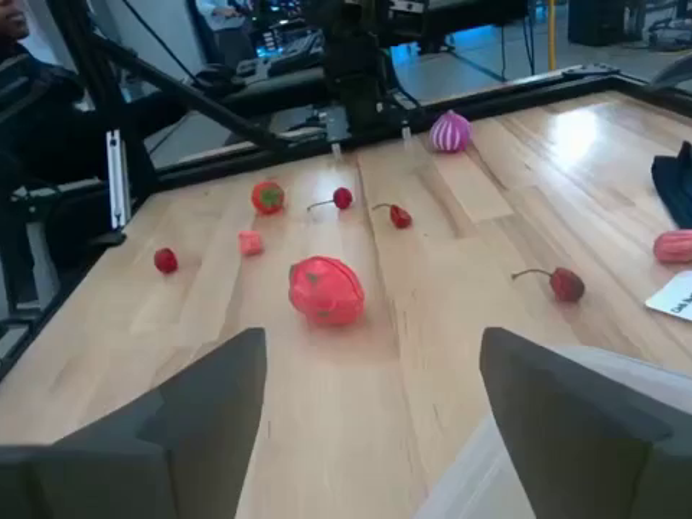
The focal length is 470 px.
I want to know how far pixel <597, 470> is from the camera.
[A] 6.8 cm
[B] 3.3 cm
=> A
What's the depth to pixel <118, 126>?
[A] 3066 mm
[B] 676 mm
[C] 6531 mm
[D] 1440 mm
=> B
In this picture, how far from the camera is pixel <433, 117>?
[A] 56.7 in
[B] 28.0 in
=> B
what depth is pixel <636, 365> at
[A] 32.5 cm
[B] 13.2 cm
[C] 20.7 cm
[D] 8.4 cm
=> C
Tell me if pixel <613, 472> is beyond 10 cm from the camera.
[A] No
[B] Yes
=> A
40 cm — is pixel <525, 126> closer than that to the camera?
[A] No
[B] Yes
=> A
